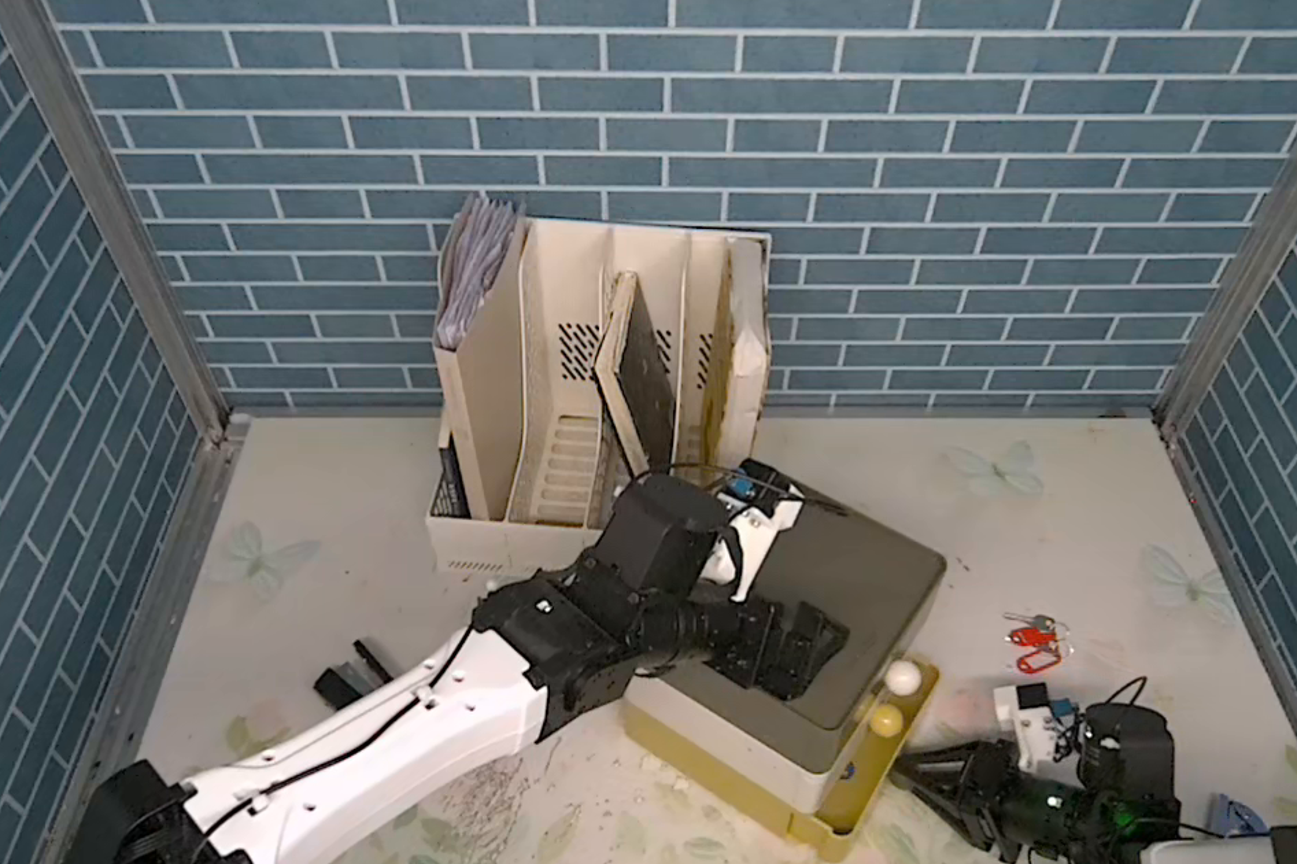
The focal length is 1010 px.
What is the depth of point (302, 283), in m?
1.121
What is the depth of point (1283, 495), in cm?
106.6
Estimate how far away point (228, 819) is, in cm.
44.6
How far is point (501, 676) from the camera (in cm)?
53.9
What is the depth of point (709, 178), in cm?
102.3
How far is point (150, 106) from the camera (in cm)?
96.2
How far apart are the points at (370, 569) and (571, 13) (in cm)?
59.1
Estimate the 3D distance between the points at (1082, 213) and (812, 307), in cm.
29.6
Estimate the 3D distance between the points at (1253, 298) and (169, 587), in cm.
124.0
